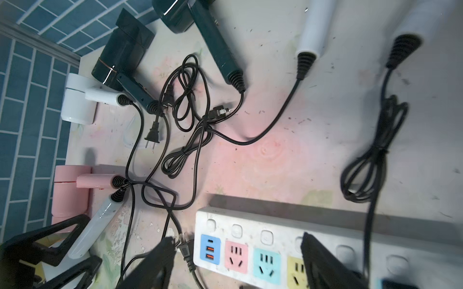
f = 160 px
Input: Fingers closer to the plug at column 217, row 112 or the white power strip at column 246, row 246?
Output: white power strip
